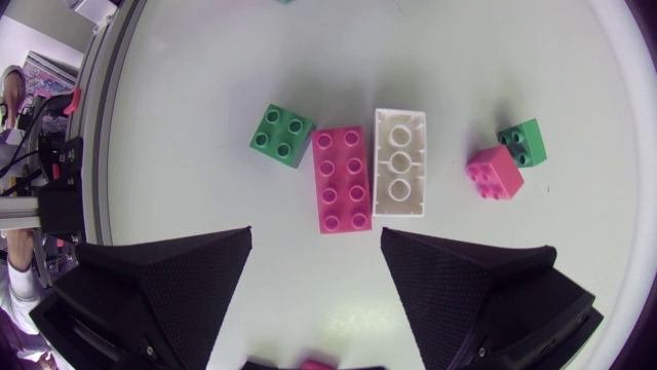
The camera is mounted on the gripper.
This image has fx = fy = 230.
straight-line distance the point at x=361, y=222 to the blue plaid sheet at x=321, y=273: blue plaid sheet not visible
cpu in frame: no
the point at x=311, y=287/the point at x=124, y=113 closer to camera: the point at x=311, y=287
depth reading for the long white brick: 13.2 centimetres
